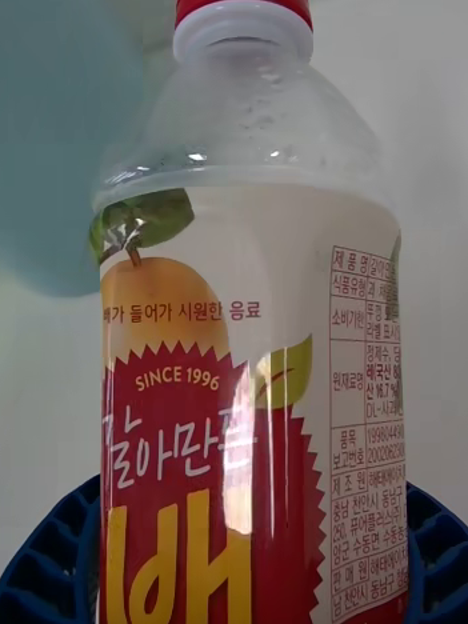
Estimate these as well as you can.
Query: Are the camera and the bottle near (251, 423) separated by more than 4 centimetres?
Result: yes
Query: Please report the distance between the lens and the point at (199, 383).
Result: about 8.6 centimetres
Query: Quick one: depth of the point at (290, 324)?
Result: about 8.7 centimetres
